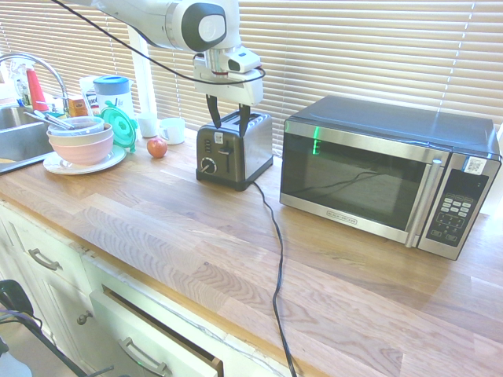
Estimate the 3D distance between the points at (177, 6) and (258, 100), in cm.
24.5
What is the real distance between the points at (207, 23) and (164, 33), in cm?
8.9
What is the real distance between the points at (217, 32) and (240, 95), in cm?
15.3
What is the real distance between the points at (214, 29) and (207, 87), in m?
0.194
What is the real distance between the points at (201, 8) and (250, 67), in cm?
15.1
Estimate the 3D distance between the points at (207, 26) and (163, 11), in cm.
8.9
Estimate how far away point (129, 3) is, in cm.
57.7
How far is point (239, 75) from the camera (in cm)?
68.6
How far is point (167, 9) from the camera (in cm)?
58.3
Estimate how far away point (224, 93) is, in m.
0.754
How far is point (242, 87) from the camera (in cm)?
71.0
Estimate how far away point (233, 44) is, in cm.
66.9
